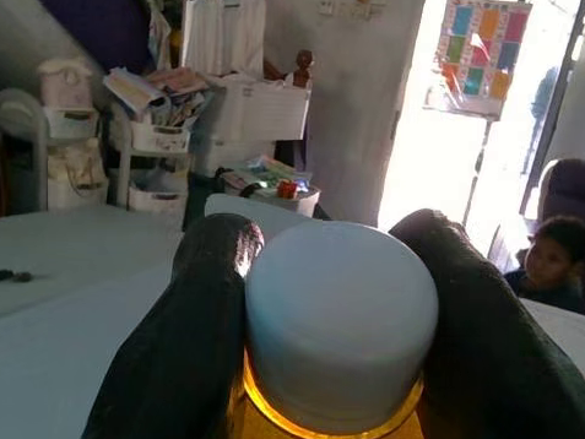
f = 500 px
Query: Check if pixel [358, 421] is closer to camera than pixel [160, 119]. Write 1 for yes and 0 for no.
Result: 1
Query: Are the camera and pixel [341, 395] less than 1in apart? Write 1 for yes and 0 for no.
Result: 0
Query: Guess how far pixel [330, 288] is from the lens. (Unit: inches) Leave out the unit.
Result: 2.7
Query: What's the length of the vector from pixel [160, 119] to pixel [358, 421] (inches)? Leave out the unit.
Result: 58.5
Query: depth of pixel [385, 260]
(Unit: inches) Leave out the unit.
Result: 2.8
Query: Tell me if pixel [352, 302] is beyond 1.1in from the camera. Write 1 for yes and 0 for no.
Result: 1
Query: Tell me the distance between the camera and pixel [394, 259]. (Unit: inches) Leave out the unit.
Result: 2.8
